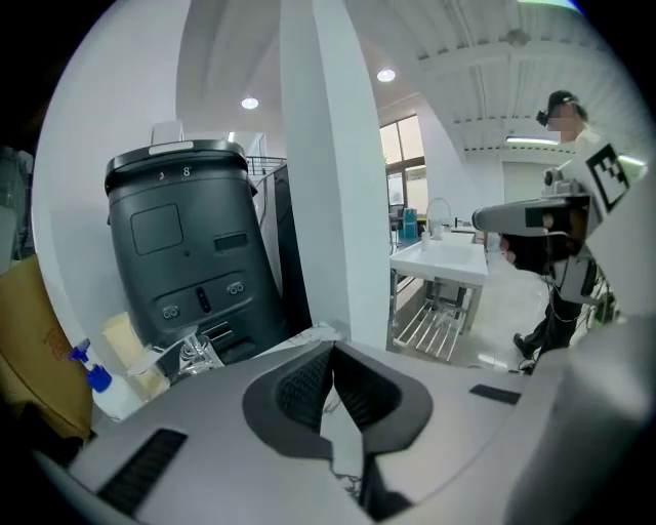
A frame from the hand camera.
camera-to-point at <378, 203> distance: 41.9 cm
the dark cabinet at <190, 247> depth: 37.9 cm
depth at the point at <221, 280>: 45.9 cm
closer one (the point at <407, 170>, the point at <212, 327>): the point at <212, 327>
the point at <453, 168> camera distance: 312.7 cm
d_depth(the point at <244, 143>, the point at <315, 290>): 313.6 cm
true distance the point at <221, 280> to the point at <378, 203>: 55.6 cm
